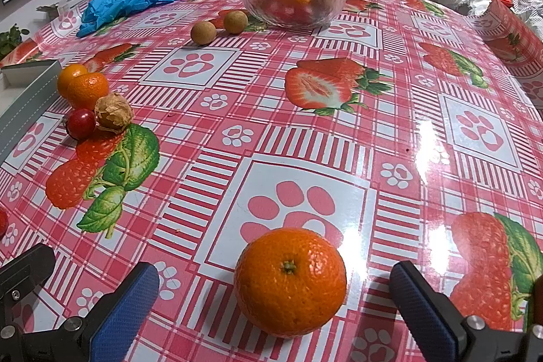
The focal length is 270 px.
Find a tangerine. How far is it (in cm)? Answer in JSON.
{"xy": [291, 277], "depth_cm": 7.8}
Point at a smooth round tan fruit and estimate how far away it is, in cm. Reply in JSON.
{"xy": [204, 30], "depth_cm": 22.5}
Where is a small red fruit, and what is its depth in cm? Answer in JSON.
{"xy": [80, 123], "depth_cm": 15.6}
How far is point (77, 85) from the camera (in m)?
0.164
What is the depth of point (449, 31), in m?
0.303
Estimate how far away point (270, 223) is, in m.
0.127
